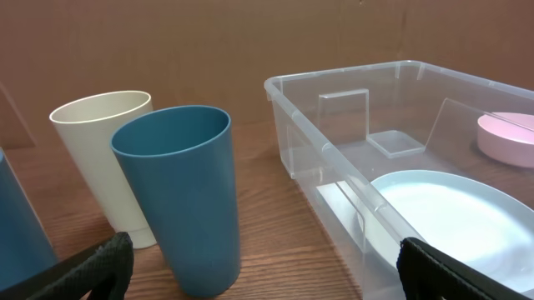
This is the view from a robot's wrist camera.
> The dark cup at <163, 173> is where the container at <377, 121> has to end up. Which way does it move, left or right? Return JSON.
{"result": "left"}
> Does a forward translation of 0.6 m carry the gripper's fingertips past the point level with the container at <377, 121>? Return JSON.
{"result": true}
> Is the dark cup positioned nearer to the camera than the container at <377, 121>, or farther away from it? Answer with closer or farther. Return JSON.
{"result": "closer"}
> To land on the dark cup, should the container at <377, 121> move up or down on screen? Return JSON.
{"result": "down"}
